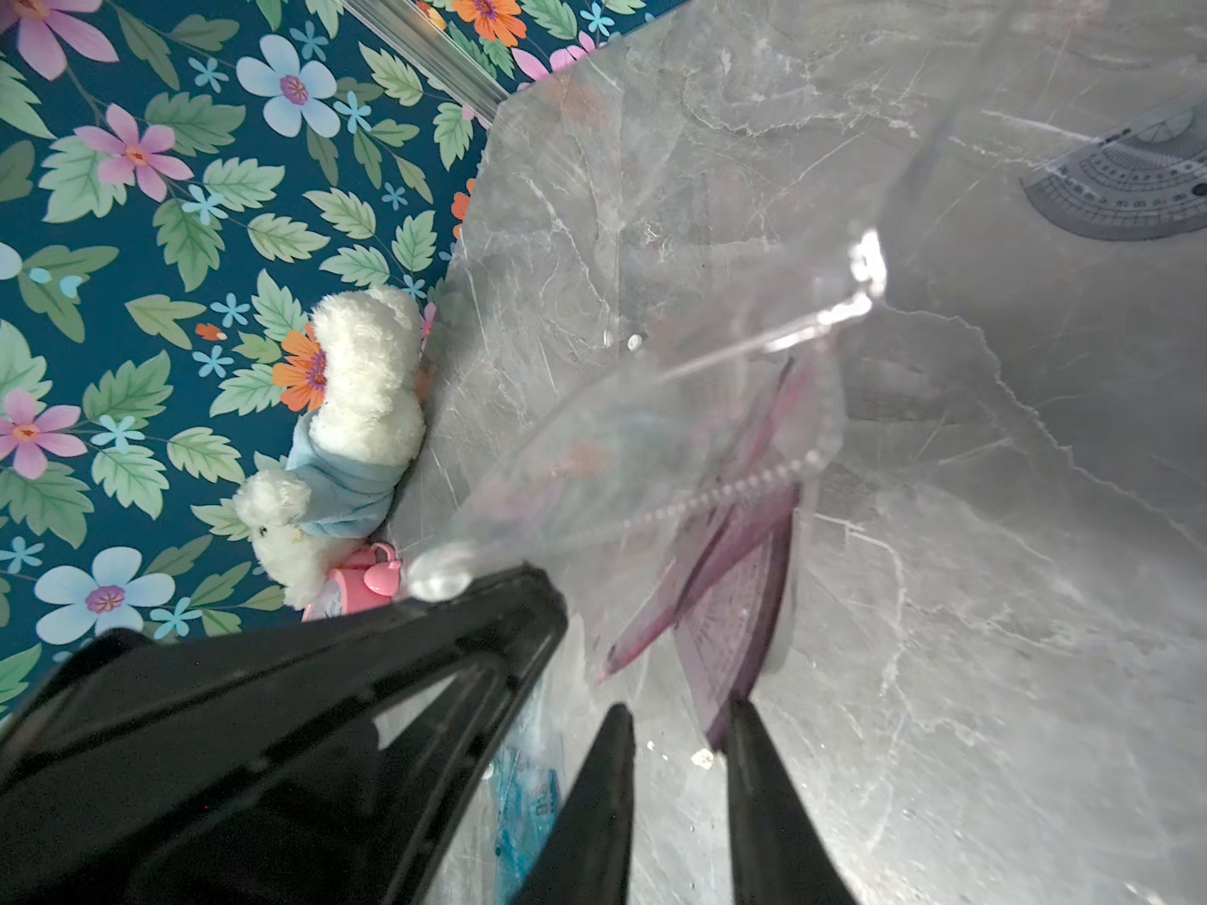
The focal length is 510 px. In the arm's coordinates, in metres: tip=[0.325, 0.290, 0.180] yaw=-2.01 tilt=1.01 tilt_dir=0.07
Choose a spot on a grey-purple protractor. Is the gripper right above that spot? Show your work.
Grey-purple protractor: pixel (1187, 156)
Spot straight below the gripper: (908, 687)
Offset right in the picture ≈ 0.137 m
Offset up in the picture ≈ 0.189 m
Picture right, in the arm's axes = (cos(yaw), sin(yaw)) = (cos(-2.01), sin(-2.01)) = (-0.425, -0.905)
Picture up, in the arm's axes = (-sin(yaw), cos(yaw)) = (0.905, -0.425)
Move = offset right · picture right + offset up · picture up = 0.137 · (-0.425, -0.905) + 0.189 · (0.905, -0.425) = (0.113, -0.204) m
Target = tip + move = (0.325, 0.290) + (0.113, -0.204) = (0.438, 0.086) m
Length of the move = √(0.113² + (-0.204)²) = 0.233 m
Lined up (within 0.02 m)? 0.233 ≥ 0.02, so no
